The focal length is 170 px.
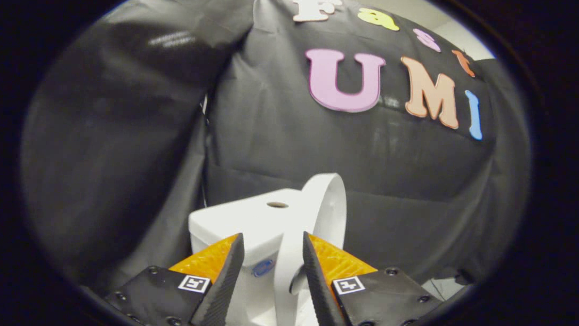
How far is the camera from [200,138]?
0.576m

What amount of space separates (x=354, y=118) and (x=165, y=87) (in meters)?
0.618

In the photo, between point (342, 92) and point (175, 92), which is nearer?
point (175, 92)

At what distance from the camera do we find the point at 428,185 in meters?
0.538

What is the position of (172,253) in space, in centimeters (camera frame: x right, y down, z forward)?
(-31.1, 27.6, 32.6)

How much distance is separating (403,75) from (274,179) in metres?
0.707

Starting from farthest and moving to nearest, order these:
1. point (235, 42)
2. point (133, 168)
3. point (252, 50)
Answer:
point (252, 50)
point (235, 42)
point (133, 168)

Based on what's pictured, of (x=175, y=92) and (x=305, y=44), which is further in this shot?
(x=305, y=44)

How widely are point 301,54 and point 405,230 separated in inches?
37.10

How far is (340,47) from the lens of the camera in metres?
0.548

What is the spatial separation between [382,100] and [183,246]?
85.8 cm

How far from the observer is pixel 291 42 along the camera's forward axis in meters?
0.590

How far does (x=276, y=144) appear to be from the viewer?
61.9cm

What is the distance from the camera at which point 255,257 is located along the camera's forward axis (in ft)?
0.539

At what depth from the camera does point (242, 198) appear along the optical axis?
625mm

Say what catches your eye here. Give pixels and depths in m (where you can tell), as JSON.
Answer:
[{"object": "toilet lid", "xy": [303, 221]}, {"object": "dark cloth wall", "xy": [276, 141], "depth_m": 0.619}]

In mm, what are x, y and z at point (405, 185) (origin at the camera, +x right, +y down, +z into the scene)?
(445, 95, 557)

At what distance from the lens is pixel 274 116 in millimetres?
621
